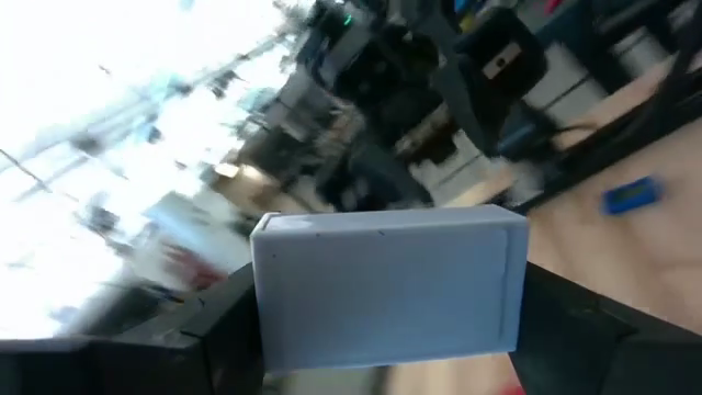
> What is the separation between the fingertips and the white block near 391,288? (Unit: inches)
1.3 in.
